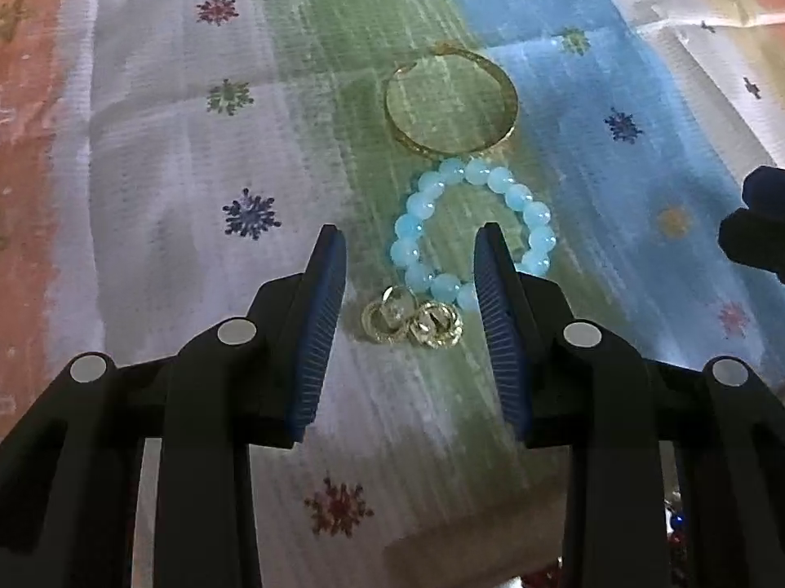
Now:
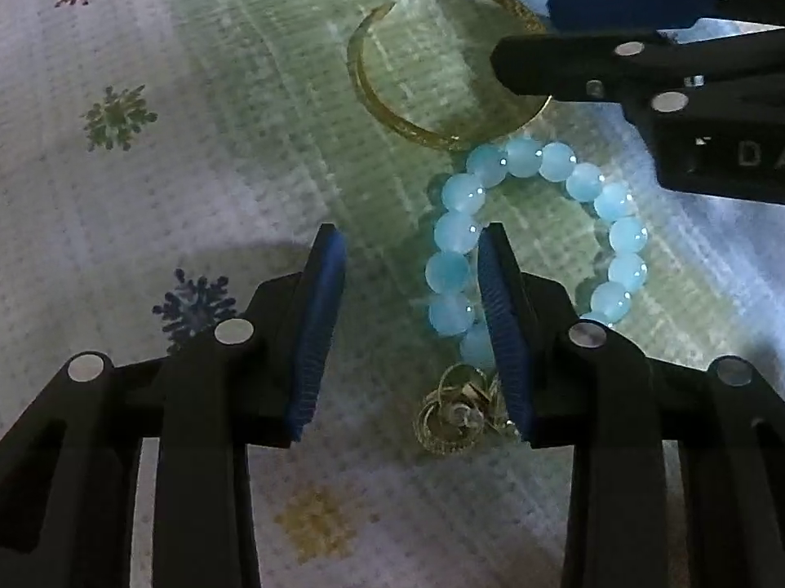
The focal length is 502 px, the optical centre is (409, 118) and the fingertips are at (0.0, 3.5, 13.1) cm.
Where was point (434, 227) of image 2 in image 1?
[407, 200]
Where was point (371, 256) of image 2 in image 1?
[365, 208]
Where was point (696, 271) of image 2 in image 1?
[594, 280]
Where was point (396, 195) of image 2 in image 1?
[390, 178]
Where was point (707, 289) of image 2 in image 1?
[601, 294]
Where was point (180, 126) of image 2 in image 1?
[267, 109]
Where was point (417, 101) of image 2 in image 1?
[417, 125]
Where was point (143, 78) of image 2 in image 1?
[249, 78]
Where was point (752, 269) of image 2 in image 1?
[645, 291]
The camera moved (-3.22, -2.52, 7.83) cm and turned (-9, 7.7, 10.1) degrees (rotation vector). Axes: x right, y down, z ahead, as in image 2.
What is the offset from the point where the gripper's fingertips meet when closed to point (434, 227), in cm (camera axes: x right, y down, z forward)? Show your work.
Same point in image 1: (407, 200)
Lens distortion: small
Without the rotation = (407, 200) rotated by (9, -7.7, -10.1) degrees = (347, 126)
Parallax in y = 126 − 227 = -101 px
Pixels from centre = 126 − 118 = 8 px
Depth = (focal length × move down − pixels from centre × move ahead) ÷ parallax = (502 × (-2.52) − 8 × 7.83) ÷ (-101) = (-1265.04 − 62.64) ÷ (-101) = -1327.68 ÷ (-101) = 13.1 cm
Right of the camera = (x − centre x) × depth ÷ focal length = (434 − 409) × 13.1 ÷ 502 = 0.7 cm
Down from the camera = (y − centre y) × depth ÷ focal length = (227 − 118) × 13.1 ÷ 502 = 2.8 cm
Offset = (right, down, depth) − fingertips = (0.7, 2.8, 13.1) − (0.0, 3.5, 13.1) = (0.7, -0.7, 0.0) cm
Would closing now pinch that exact spot? yes
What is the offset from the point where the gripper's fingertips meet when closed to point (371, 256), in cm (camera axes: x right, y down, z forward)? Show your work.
Same point in image 1: (365, 208)
Lens distortion: small
Without the rotation = (365, 208) rotated by (9, -7.7, -10.1) degrees = (307, 142)
Parallax in y = 142 − 256 = -114 px
Pixels from centre = 142 − 118 = 24 px
Depth = (focal length × move down − pixels from centre × move ahead) ÷ parallax = (502 × (-2.52) − 24 × 7.83) ÷ (-114) = (-1265.04 − 187.92) ÷ (-114) = -1452.96 ÷ (-114) = 12.7 cm
Right of the camera = (x − centre x) × depth ÷ focal length = (371 − 409) × 12.7 ÷ 502 = -1.0 cm
Down from the camera = (y − centre y) × depth ÷ focal length = (256 − 118) × 12.7 ÷ 502 = 3.5 cm
Offset = (right, down, depth) − fingertips = (-1.0, 3.5, 12.7) − (0.0, 3.5, 13.1) = (-1.0, 0.0, -0.4) cm
Would closing now pinch that exact spot? yes
